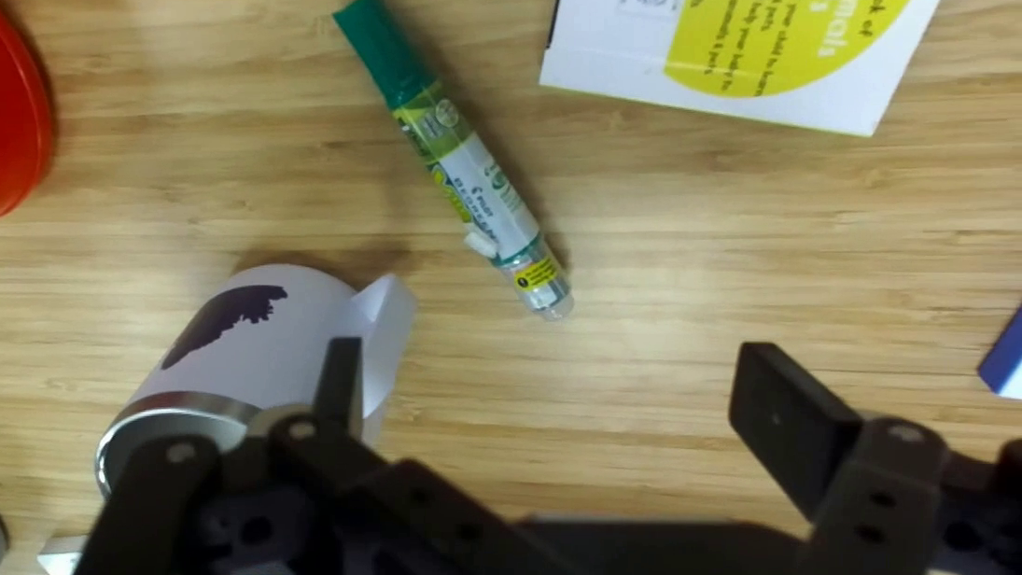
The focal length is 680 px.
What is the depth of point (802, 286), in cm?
26.4
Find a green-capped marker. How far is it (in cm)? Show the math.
Pixel: (462, 161)
Opposite edges: (349, 2), (559, 318)
Size in pixels = √((559 − 349)² + (318 − 2)²) = 379 px
True size ≈ 13.6 cm
Distance = focal length × true size ÷ size in pixels = 680 × 13.6 ÷ 379 = 24.4 cm
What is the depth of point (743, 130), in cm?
23.5
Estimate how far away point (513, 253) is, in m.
0.25
